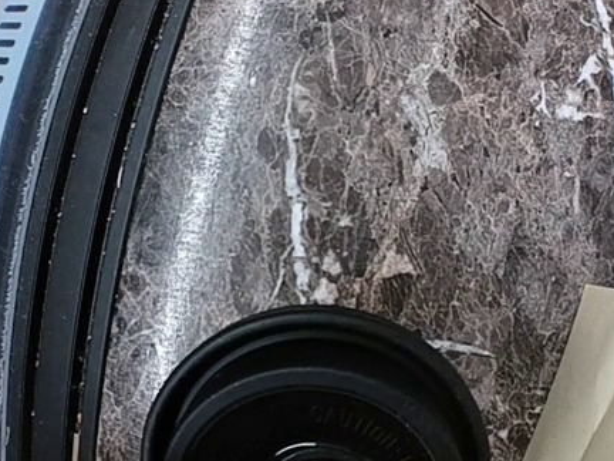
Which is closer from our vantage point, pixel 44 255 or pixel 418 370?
pixel 418 370

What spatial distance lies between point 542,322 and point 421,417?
0.146 m

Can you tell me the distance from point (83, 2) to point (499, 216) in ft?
0.785

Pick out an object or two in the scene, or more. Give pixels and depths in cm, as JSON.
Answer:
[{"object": "takeout coffee", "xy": [319, 453], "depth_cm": 9.4}]

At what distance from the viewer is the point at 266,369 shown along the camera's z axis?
3.79 inches

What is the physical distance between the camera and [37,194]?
22.4 centimetres

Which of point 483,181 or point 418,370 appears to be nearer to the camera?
point 418,370

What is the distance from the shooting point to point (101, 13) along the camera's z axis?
22.5 centimetres

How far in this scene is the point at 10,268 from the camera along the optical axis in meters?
0.223

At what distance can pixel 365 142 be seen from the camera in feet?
0.712

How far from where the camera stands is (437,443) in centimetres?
9.3

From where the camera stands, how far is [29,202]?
0.224 m

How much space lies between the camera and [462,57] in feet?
0.708

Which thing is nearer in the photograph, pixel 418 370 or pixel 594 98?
pixel 418 370

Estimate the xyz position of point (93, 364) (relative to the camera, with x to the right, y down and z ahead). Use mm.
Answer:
(-108, 66, 222)

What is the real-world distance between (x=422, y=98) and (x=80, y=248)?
0.179 meters

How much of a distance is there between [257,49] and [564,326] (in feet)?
0.650

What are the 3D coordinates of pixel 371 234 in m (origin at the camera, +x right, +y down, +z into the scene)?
(0.029, 0.002, 0.216)
